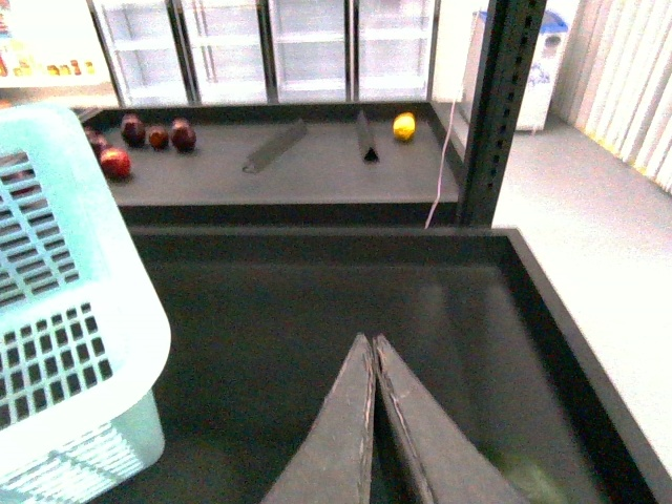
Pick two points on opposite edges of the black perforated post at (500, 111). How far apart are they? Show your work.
Actual size ≈ 6.7 cm
Edges: (475, 105), (518, 116)
Apparent size = sqrt((518 - 475)^2 + (116 - 105)^2) = 44 px
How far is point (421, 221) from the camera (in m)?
0.845
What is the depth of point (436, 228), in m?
0.761
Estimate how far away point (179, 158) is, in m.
1.224
